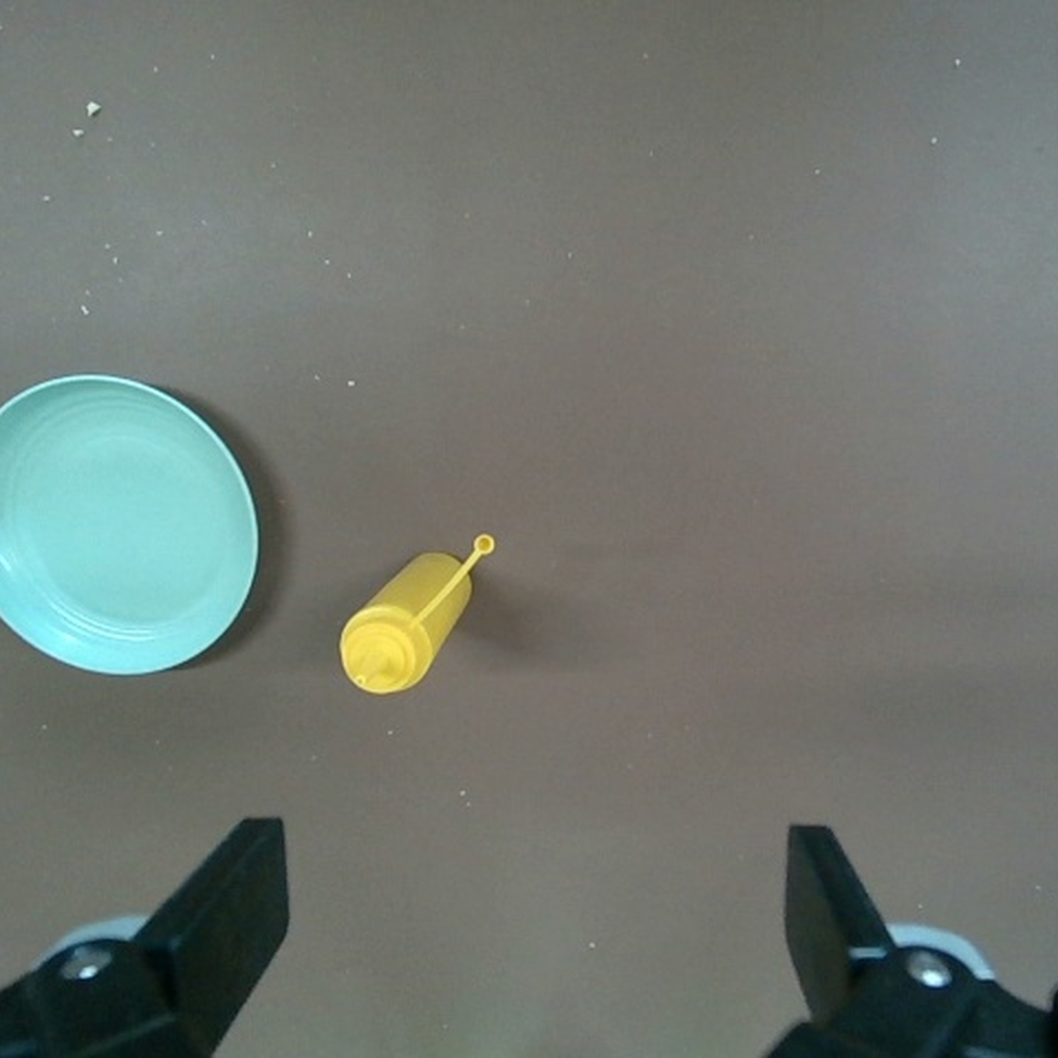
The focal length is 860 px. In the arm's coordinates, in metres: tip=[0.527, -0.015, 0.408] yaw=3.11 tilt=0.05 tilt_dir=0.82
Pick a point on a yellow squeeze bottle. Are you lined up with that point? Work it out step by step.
Yellow squeeze bottle: at (391, 640)
Going straight down, the gripper lands at: (599, 526)
Gap right in the image ≈ -0.100 m
Gap up in the image ≈ -0.034 m
Image right, in the arm's axes = (cos(yaw), sin(yaw)) = (cos(3.11), sin(3.11)) = (-1.000, 0.032)
Image up, in the arm's axes = (-sin(yaw), cos(yaw)) = (-0.032, -1.000)
Move = gap right × image right + gap up × image up = -0.100 × (-1.000, 0.032) + (-0.034) × (-0.032, -1.000) = (0.101, 0.031) m
New position = tip + move = (0.527, -0.015) + (0.101, 0.031) = (0.628, 0.016) m
Length of the move = √(0.101² + 0.031²) = 0.106 m
Lined up (within 0.02 m)? 0.106 ≥ 0.02, so no
